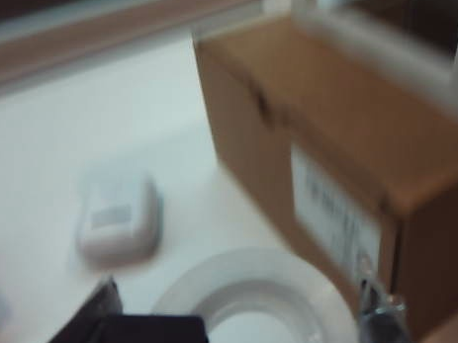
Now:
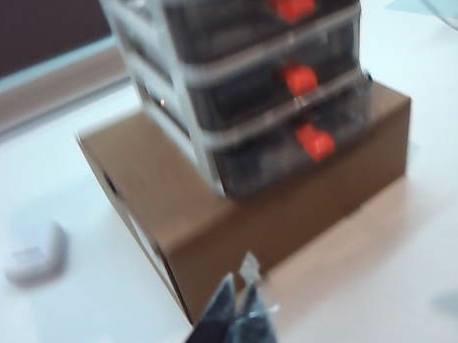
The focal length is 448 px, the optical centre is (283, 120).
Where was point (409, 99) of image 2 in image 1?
out of view
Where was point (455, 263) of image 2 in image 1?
out of view
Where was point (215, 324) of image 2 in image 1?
on the gripper
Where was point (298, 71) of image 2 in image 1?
out of view
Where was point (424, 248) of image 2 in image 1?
out of view
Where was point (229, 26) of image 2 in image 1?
out of view
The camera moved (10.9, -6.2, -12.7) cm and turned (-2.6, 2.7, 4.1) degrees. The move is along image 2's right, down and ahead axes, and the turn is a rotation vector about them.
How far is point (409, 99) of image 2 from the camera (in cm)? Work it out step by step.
Match in image 1: out of view, so can't triangulate
Depth ~ 38.1 cm
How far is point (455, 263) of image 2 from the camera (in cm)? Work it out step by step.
Match in image 1: out of view, so can't triangulate
Depth ~ 35.0 cm
